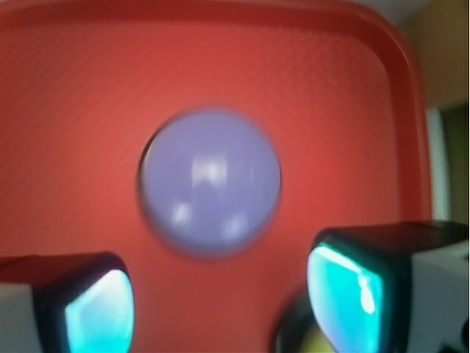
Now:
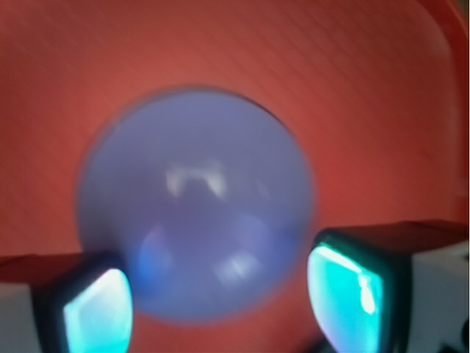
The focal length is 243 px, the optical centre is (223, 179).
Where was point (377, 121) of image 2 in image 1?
[329, 124]
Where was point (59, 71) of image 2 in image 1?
[114, 90]
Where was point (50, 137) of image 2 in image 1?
[106, 133]
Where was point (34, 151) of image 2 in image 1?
[95, 142]
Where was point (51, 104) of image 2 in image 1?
[107, 111]
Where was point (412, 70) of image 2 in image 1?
[355, 88]
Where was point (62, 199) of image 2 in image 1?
[112, 174]
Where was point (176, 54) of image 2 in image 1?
[190, 81]
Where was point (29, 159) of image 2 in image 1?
[90, 147]
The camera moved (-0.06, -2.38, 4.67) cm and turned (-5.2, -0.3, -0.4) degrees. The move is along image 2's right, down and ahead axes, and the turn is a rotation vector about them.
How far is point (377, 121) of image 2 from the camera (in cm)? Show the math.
Match in image 1: (329, 124)
Lens distortion: too large to triangulate
Estimated depth: about 11.3 cm
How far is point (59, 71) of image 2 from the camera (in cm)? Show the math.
Match in image 1: (114, 90)
Lens distortion: too large to triangulate
Estimated depth: about 8.8 cm
